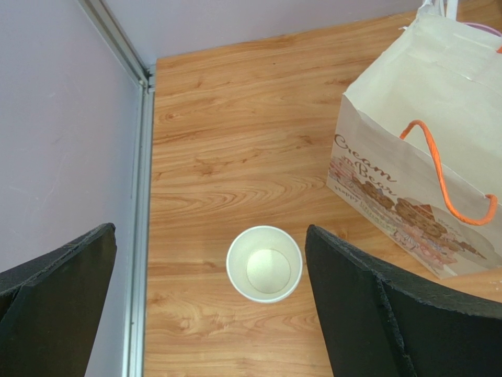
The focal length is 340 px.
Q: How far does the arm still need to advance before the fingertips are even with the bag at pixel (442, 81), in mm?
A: approx. 245 millimeters
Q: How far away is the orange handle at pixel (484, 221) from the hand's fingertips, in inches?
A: approx. 7.3 inches
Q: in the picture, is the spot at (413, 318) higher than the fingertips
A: no
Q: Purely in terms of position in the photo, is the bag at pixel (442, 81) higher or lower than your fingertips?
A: higher
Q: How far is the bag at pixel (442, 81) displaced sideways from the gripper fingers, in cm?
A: right: 24.9 centimeters
